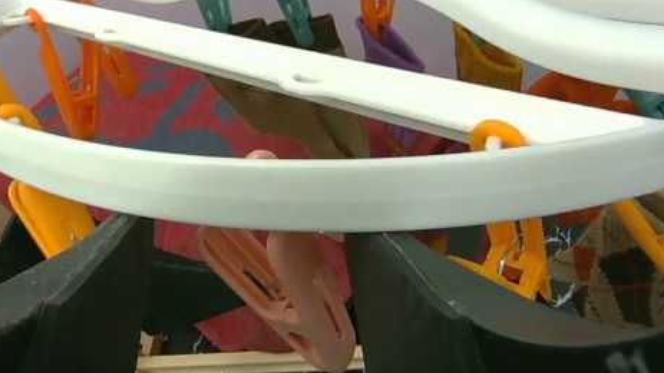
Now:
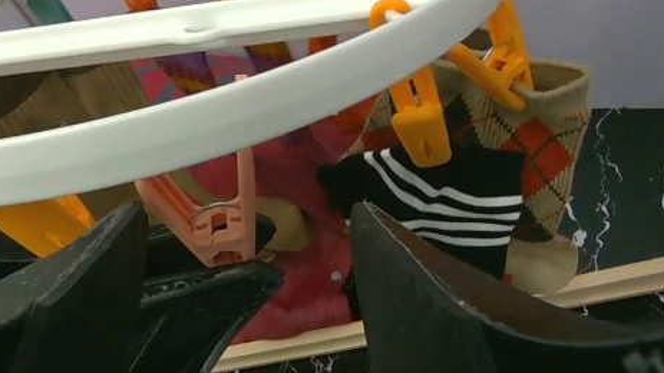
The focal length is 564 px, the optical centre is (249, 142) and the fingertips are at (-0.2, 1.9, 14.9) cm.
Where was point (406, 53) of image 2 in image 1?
[502, 195]
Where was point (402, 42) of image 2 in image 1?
[496, 180]
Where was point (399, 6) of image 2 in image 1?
[506, 136]
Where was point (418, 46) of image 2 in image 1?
[519, 192]
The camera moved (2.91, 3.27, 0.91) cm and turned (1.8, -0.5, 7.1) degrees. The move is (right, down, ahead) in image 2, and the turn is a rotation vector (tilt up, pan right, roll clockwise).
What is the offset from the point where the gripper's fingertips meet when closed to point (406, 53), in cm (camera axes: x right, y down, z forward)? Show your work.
Same point in image 1: (502, 195)
Lens distortion: small
With the camera's turn undone = (502, 195) rotated by (-1.8, 0.5, -7.1) degrees = (514, 181)
Shift in y = 181 − 53 = 128 px
Pixels from centre = 181 − 142 = 39 px
Depth = (focal length × move down − pixels from centre × move ahead) / shift = (564 × 3.27 − 39 × 0.91) / 128 = (1844.28 − 35.49) / 128 = 1808.79 / 128 = 14.1 cm
Right of the camera = (x − centre x) × depth / focal length = (406 − 249) × 14.1 / 564 = 3.9 cm
Down from the camera = (y − centre y) × depth / focal length = (53 − 142) × 14.1 / 564 = -2.2 cm
From the fingertips = (right, down, depth) − fingertips = (3.9, -2.2, 14.1) − (-0.2, 1.9, 14.9) = (4.1, -4.1, -0.8) cm
Between the fingers? no
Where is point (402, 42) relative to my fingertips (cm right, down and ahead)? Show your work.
Same point in image 1: (496, 180)
Lens distortion: small
With the camera's turn undone = (496, 180) rotated by (-1.8, 0.5, -7.1) degrees = (506, 167)
Shift in y = 167 − 42 = 125 px
Pixels from centre = 167 − 142 = 25 px
Depth = (focal length × move down − pixels from centre × move ahead) / shift = (564 × 3.27 − 25 × 0.91) / 125 = (1844.28 − 22.75) / 125 = 1821.53 / 125 = 14.6 cm
Right of the camera = (x − centre x) × depth / focal length = (402 − 249) × 14.6 / 564 = 4.0 cm
Down from the camera = (y − centre y) × depth / focal length = (42 − 142) × 14.6 / 564 = -2.6 cm
From the fingertips = (right, down, depth) − fingertips = (4.0, -2.6, 14.6) − (-0.2, 1.9, 14.9) = (4.2, -4.5, -0.3) cm
Between the fingers? no
